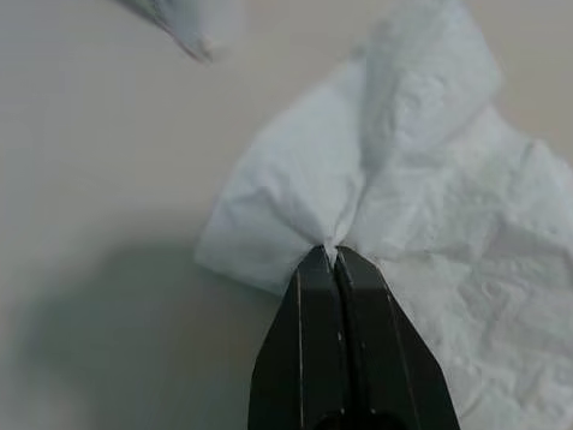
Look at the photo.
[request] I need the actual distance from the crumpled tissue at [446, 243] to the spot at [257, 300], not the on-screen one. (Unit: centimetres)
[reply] 4.1 centimetres.
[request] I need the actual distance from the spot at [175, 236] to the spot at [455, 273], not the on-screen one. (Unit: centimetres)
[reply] 6.1 centimetres.
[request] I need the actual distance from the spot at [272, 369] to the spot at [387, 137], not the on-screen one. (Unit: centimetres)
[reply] 5.6 centimetres.
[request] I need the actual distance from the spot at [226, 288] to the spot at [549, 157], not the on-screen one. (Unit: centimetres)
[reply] 7.3 centimetres.
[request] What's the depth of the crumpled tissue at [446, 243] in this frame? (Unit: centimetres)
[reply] 10.0 centimetres.
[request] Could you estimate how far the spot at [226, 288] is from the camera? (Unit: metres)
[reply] 0.102 metres.
